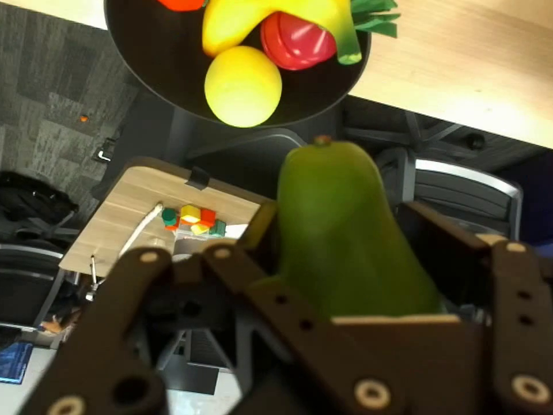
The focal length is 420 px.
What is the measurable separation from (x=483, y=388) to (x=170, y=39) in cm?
32.8

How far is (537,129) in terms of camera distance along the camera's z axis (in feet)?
1.28

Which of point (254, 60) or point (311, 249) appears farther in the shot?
point (254, 60)

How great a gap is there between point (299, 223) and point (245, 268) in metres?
0.04

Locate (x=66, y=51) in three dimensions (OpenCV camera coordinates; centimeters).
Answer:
(-68.7, -51.2, 138.0)

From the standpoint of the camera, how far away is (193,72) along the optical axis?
34.4cm

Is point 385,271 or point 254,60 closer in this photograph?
point 385,271

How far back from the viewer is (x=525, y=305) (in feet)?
0.29

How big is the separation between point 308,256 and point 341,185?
0.03 meters

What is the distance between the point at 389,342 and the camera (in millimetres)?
89

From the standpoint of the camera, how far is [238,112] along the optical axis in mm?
311

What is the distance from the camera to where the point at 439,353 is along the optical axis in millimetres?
86

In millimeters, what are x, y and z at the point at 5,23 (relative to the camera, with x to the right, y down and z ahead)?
(-846, -574, 1317)

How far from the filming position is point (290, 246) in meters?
0.14

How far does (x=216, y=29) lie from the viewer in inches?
11.41

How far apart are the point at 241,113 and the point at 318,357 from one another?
25.7 centimetres

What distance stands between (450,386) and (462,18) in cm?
29.6

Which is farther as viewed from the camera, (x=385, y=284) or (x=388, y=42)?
(x=388, y=42)

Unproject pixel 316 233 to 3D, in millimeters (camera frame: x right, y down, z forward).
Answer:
(13, 8, 137)

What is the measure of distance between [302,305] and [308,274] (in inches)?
1.66

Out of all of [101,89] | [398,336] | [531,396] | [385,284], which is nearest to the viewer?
[531,396]

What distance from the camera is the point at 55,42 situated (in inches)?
53.48

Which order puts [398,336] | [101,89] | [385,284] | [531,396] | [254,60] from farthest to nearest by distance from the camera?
[101,89] → [254,60] → [385,284] → [398,336] → [531,396]
